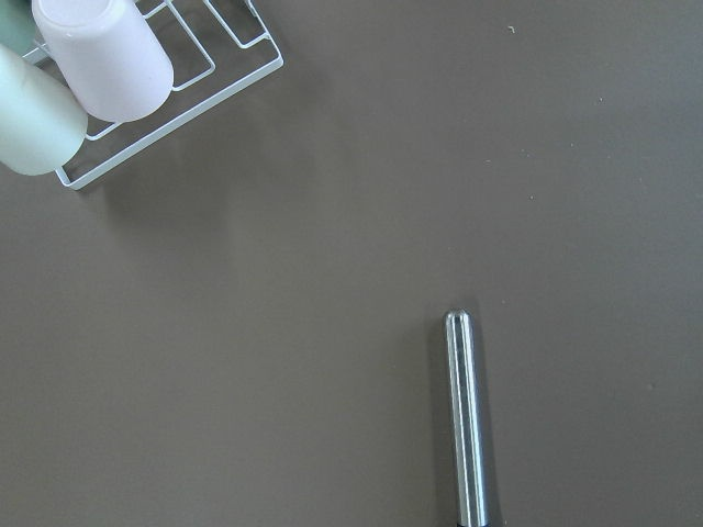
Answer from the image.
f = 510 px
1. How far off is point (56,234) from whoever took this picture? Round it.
It's about 47cm away.
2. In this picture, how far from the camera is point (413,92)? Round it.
Roughly 46cm from the viewpoint.
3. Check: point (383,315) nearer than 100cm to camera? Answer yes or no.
Yes
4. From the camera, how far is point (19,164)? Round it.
It's 37cm away.
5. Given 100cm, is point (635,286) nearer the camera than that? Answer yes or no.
Yes
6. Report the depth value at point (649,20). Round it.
Somewhere near 46cm.
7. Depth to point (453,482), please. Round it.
Around 43cm.
